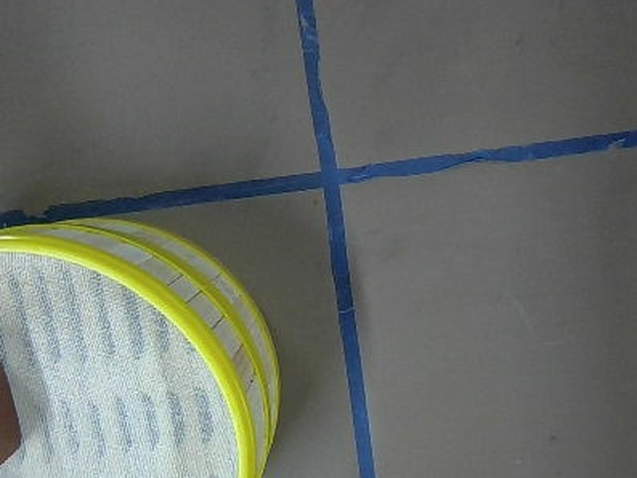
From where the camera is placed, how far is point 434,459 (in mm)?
484

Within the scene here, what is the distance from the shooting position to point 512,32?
452 mm

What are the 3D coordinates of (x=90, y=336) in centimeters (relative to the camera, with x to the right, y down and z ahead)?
(-11.8, 5.1, 39.4)

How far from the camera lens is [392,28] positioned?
1.491ft

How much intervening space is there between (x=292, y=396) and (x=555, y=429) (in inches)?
6.89

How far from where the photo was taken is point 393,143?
18.19 inches

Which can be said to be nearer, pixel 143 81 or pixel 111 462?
pixel 111 462

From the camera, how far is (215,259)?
47.2 cm

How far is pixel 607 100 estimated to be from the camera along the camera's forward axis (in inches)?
17.87

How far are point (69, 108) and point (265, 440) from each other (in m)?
0.233

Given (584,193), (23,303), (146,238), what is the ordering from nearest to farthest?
(23,303), (146,238), (584,193)

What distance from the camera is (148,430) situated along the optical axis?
1.307 ft

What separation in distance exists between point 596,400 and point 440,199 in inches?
6.63

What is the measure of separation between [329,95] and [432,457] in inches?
9.57

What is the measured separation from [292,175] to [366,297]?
0.090 metres

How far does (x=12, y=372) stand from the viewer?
39.8cm

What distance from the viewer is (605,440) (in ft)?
1.568

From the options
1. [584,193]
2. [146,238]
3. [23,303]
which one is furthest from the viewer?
[584,193]

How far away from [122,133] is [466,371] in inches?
10.30

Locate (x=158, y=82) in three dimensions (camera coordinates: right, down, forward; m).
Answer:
(-0.096, -0.094, 0.464)

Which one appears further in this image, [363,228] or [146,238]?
[363,228]

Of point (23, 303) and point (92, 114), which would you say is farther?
point (92, 114)

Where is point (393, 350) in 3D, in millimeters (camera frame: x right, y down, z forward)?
(49, 72, 477)
